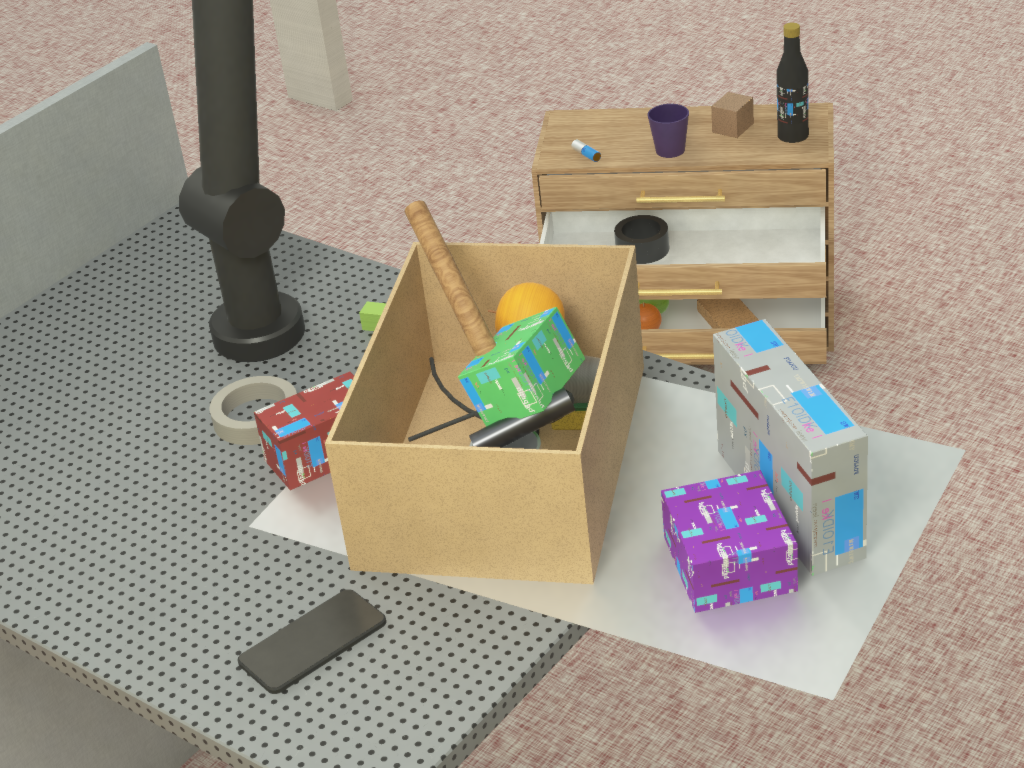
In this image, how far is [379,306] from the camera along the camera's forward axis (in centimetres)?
231.5

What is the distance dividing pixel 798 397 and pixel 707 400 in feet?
0.930

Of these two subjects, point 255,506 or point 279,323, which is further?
point 279,323

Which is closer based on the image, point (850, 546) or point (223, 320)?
point (850, 546)

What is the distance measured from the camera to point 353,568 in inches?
76.98

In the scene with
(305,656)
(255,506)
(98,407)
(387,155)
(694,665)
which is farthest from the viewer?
(387,155)

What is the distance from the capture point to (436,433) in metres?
2.131

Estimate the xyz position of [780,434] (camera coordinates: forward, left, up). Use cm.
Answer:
(185.2, -26.8, -5.0)

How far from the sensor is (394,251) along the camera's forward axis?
4241mm

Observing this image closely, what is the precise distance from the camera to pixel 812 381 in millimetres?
1878

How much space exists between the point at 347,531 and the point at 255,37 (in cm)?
356.2

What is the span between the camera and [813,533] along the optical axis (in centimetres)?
184.6

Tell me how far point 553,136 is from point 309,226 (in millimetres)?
884

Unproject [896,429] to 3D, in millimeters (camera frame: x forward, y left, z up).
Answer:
(3532, -731, -87)

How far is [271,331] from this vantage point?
228.0cm

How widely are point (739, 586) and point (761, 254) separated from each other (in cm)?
181.2

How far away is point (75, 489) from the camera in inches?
83.46

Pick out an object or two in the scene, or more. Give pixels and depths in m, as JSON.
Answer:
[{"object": "box", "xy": [793, 443], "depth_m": 1.824}]
